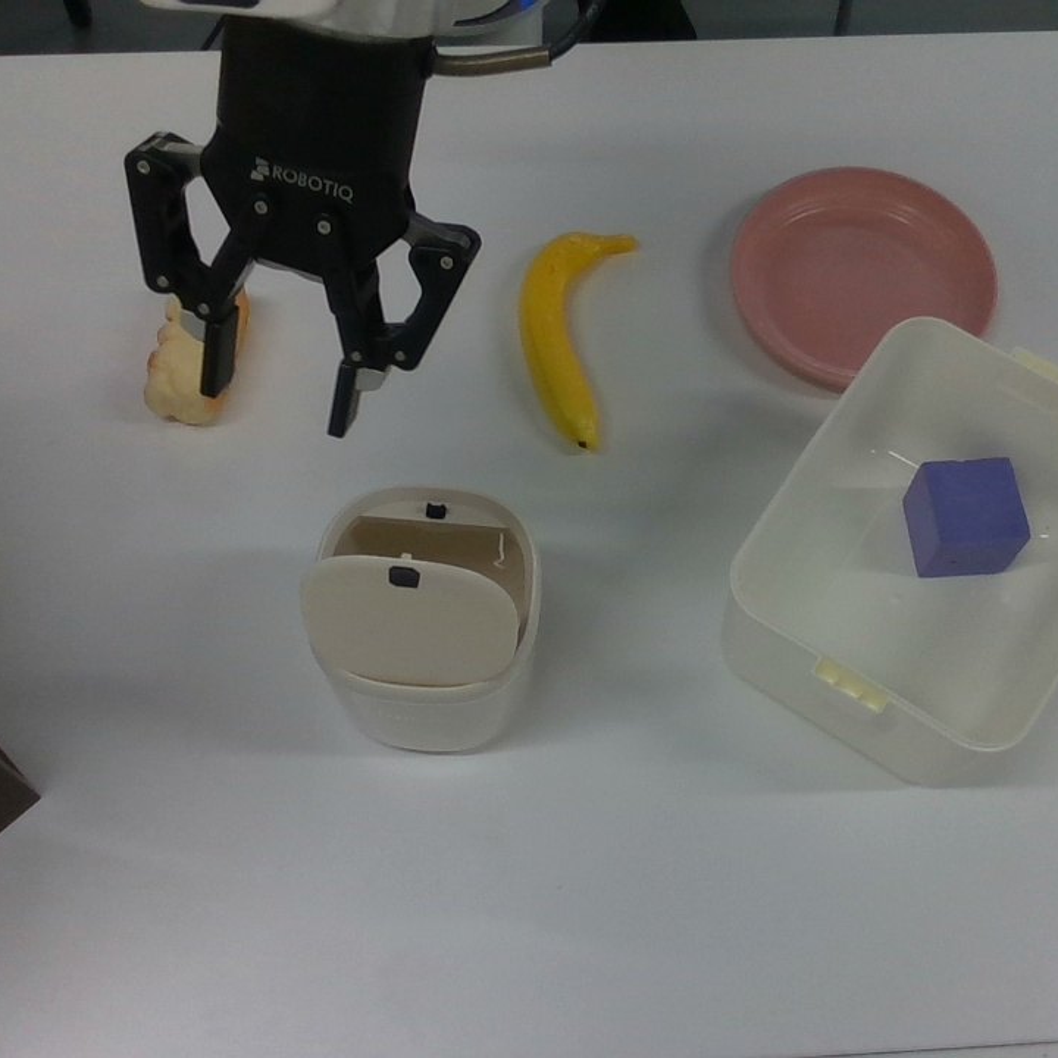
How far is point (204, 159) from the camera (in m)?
0.508
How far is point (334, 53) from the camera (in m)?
0.455
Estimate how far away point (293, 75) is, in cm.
45.5
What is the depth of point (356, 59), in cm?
45.5
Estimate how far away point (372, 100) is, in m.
0.465
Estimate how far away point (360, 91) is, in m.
0.461
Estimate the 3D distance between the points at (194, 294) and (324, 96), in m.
0.119
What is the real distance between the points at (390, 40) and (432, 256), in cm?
8.7
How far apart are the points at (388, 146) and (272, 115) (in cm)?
4.3
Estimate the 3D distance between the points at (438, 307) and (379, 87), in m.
0.092
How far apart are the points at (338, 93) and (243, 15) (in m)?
0.044
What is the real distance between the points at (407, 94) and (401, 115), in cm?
0.8
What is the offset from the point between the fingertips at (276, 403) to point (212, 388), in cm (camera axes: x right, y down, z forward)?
-2.6, -0.6, -0.9
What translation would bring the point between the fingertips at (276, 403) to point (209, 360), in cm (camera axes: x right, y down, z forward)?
-2.5, -1.6, -1.9
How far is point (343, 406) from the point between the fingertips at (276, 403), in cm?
3.7
